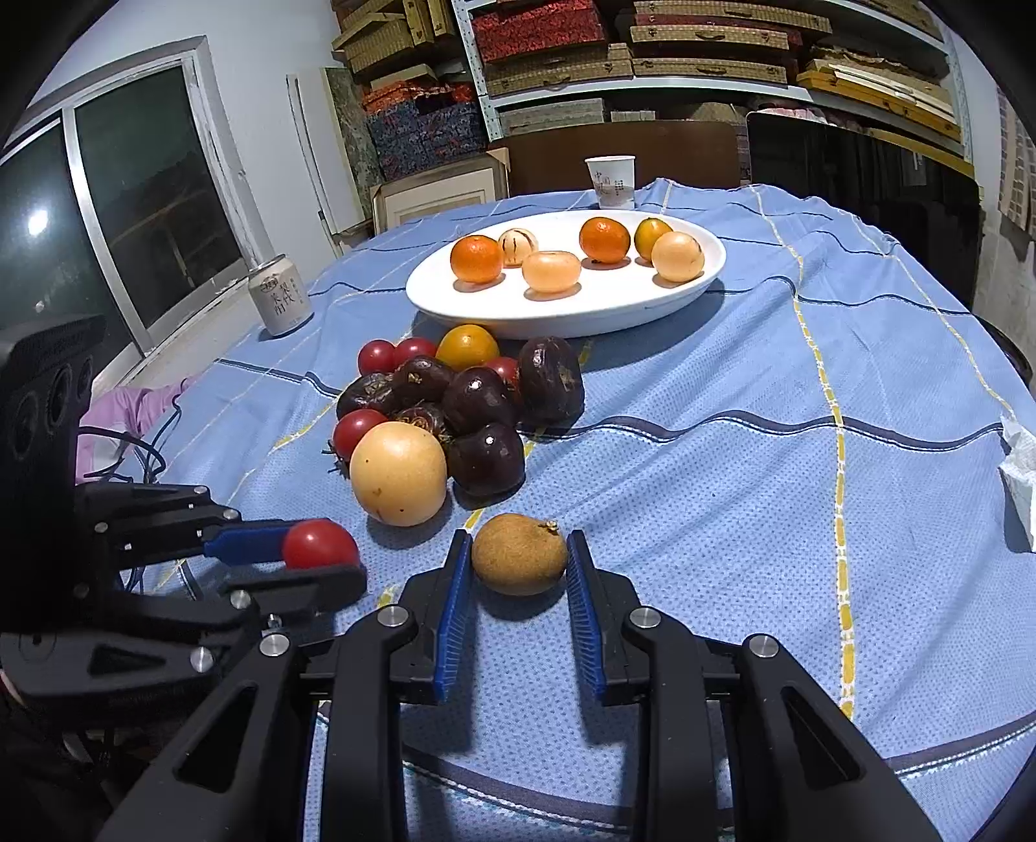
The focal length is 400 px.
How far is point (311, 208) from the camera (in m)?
1.258
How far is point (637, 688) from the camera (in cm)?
6.5
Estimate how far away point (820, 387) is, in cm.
16.9
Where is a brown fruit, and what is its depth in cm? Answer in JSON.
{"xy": [520, 554], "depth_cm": 11.0}
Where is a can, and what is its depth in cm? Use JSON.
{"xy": [279, 295], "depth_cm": 38.0}
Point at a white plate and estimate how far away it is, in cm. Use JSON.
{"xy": [583, 311], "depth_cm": 20.2}
